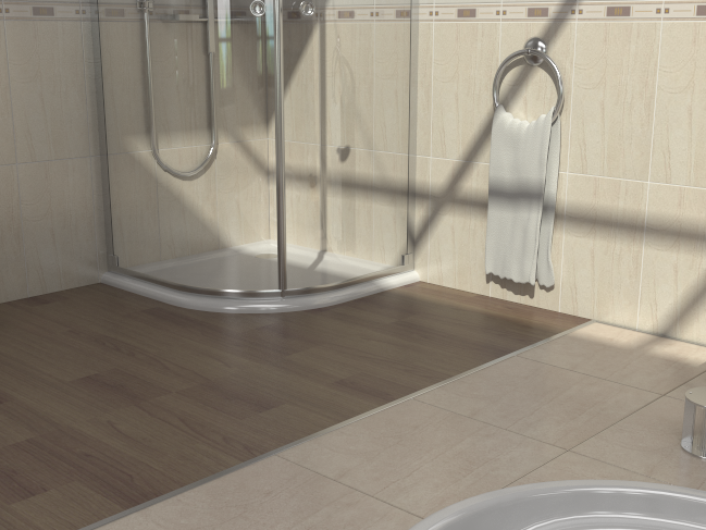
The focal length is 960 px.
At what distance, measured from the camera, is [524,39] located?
11.0 ft

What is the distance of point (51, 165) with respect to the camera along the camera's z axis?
3.62 meters

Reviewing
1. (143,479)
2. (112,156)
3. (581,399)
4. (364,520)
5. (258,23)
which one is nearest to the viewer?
(364,520)

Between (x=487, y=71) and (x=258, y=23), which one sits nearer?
(x=258, y=23)

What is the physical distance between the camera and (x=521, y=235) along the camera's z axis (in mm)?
3418

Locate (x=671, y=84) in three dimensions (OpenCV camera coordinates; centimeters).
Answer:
(100, -56, 302)

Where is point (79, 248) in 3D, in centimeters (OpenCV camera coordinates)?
(-106, -6, 376)

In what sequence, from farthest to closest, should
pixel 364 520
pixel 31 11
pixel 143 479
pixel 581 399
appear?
pixel 31 11, pixel 581 399, pixel 143 479, pixel 364 520

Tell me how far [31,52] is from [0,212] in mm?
584

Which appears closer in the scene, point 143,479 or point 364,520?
point 364,520

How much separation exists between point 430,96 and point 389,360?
1.21 meters

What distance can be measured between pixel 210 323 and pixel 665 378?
4.91 feet

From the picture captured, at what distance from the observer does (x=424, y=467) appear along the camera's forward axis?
7.26 ft

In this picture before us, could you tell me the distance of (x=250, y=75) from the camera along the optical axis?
129 inches

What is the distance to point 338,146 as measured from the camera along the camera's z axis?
347cm

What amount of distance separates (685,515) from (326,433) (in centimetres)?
86

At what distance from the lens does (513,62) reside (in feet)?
11.2

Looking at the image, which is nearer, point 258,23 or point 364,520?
point 364,520

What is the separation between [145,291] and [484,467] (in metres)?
1.84

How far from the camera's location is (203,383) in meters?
2.75

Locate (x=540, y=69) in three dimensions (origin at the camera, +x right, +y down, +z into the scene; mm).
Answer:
(646, -675, 3341)

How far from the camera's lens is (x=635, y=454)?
2.28 meters

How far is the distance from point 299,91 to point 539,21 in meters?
0.85
